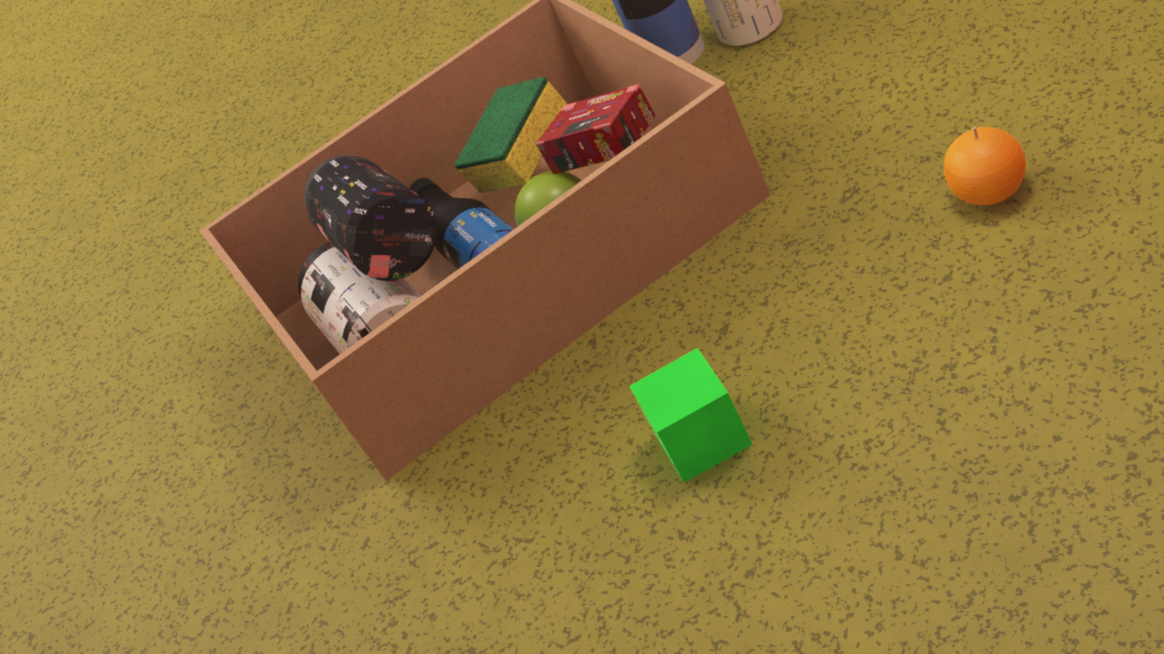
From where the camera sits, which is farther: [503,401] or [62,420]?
[62,420]

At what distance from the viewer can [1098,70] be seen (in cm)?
118.9

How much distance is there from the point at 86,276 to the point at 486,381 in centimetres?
63.7

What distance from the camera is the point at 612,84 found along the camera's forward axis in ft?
4.56

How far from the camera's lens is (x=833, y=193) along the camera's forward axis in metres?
1.21

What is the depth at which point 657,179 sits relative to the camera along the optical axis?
3.847ft

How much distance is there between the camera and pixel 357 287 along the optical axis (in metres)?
1.22

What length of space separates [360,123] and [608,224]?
0.31 metres

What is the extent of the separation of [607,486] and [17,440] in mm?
667

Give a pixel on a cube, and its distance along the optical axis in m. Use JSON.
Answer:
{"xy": [691, 414], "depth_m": 1.010}

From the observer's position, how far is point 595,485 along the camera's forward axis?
107.6 centimetres

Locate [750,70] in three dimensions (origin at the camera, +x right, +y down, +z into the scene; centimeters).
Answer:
(16.0, -24.3, 138.4)

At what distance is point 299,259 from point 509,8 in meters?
0.45

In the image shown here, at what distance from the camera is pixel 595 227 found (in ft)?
3.81

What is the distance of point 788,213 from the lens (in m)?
1.21

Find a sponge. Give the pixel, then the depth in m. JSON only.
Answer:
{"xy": [509, 135], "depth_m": 1.270}

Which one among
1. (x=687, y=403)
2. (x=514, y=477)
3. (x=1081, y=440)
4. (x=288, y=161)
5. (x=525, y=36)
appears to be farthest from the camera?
(x=288, y=161)

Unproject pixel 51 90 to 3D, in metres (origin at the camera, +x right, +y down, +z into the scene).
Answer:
(-0.731, -0.326, 2.016)

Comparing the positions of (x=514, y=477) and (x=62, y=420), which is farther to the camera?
(x=62, y=420)
